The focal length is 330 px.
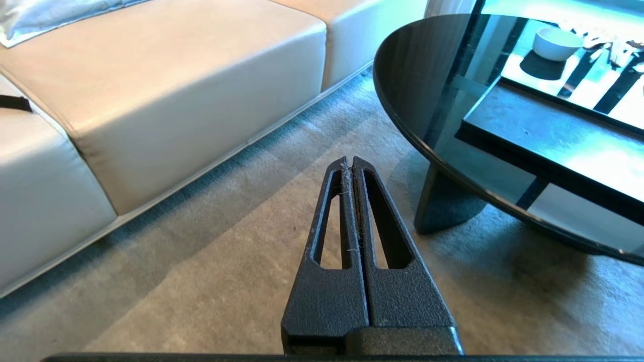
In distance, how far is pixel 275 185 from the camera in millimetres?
1126

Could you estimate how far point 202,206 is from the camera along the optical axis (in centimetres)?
102.3

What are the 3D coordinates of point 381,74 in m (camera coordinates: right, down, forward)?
(0.140, -0.265, 0.773)

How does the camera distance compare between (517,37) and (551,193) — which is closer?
(551,193)

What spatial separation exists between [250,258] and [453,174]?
0.590m

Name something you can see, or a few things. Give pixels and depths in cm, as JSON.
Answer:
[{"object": "carpet", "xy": [201, 281], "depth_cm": 85.7}]

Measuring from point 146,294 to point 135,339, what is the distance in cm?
10.7

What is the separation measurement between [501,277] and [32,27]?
4.528 feet

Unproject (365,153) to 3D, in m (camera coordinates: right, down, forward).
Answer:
(0.167, -0.128, 1.263)

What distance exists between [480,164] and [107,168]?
740mm

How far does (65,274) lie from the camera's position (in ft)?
2.802

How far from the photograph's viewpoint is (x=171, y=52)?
0.787m

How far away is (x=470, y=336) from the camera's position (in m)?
0.806

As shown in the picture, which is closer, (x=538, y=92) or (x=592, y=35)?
(x=538, y=92)

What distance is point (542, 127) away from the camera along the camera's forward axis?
2.137ft

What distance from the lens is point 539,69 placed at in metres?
0.844

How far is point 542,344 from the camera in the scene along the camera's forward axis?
804 millimetres
